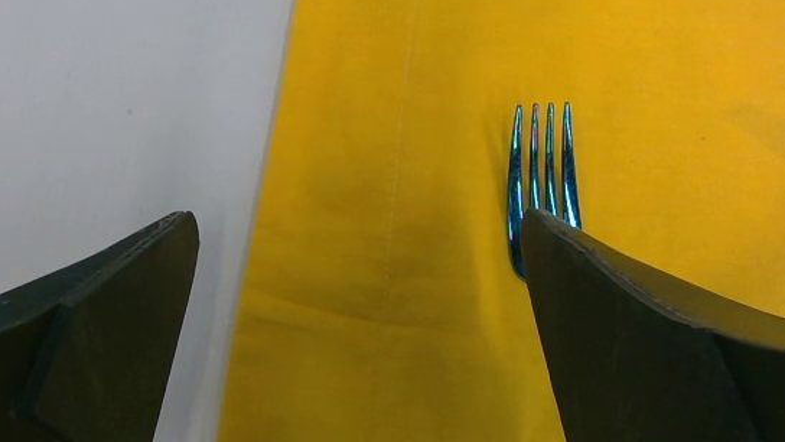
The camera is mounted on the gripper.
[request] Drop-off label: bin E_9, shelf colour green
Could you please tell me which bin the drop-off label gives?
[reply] Bin E_9
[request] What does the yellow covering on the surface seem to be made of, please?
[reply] Fabric or cloth
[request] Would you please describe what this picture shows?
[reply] A shiny, blue-tinted fork lies on a yellow cloth beside a pale grey-white surface, partly hidden by one of the two dark gripper jaws at the edges of the photo.
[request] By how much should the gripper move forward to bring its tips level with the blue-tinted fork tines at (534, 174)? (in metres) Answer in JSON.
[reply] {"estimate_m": 0.036}
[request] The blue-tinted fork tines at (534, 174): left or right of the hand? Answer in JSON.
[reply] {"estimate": "right"}
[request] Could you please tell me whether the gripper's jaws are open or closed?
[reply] The gripper's jaws are open, with a wide gap between them.
